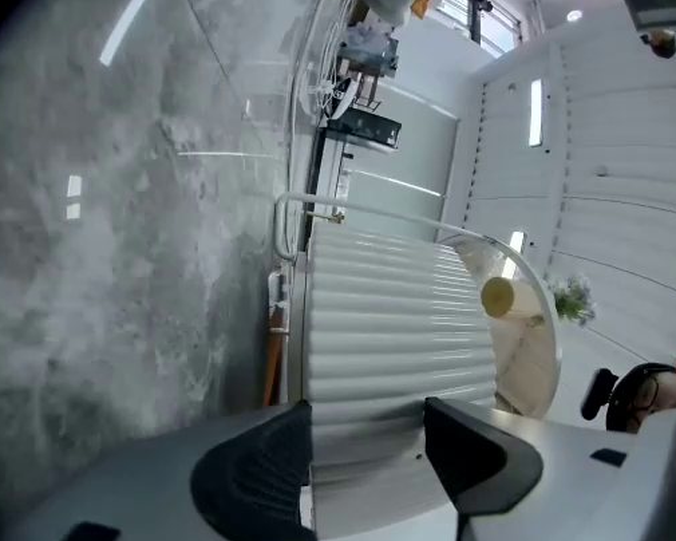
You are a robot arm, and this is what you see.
Give me the range from the camera to the spot at pixel [479, 134].
(1) 3.00 m (2) 13.48 m (3) 6.36 m (4) 1.42 m
(1)

7.1 m: is the spot at pixel [399, 121] farther than that from the camera?
(1) Yes (2) No
(2)

Need the farther of the spot at pixel [514, 264] and the spot at pixel [431, 122] from the camera.
(1) the spot at pixel [431, 122] (2) the spot at pixel [514, 264]
(1)

Work out which of the spot at pixel [546, 233] and the spot at pixel [354, 146] is closer to the camera.
(1) the spot at pixel [354, 146] (2) the spot at pixel [546, 233]
(2)

Tell me how far into the scene the spot at pixel [411, 192] sits, measured from the camera.
(1) 18.18 m (2) 5.98 m (3) 10.43 m (4) 3.43 m
(4)

